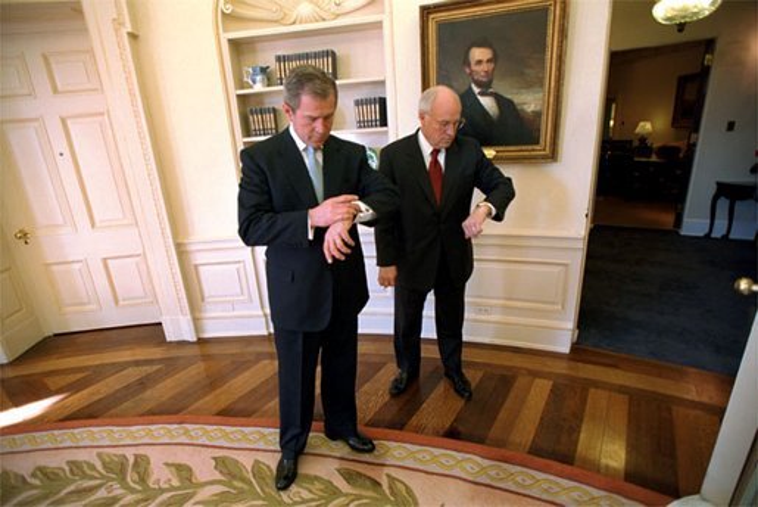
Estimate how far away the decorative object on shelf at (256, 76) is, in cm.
277.1
